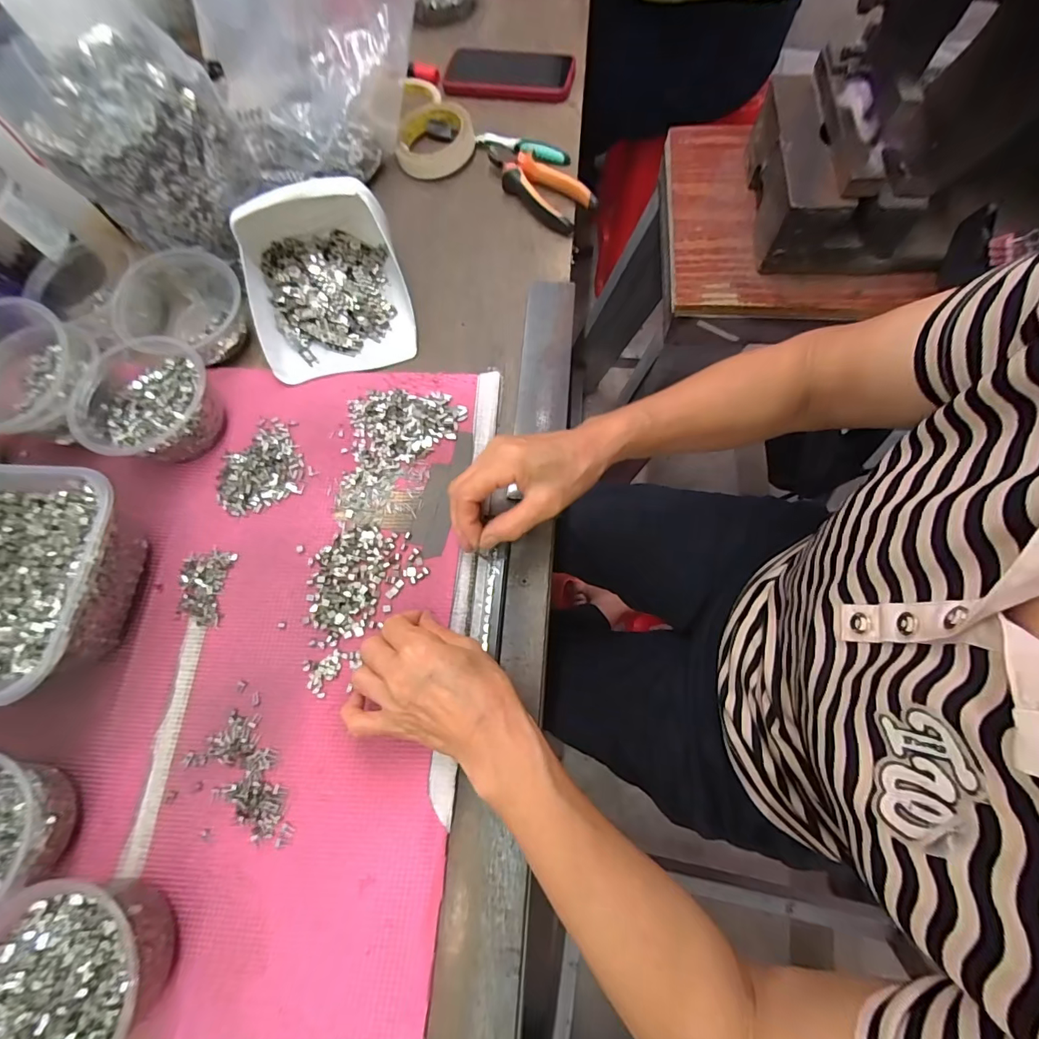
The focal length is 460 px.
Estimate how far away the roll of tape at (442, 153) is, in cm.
56.0
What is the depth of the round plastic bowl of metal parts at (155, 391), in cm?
41.9
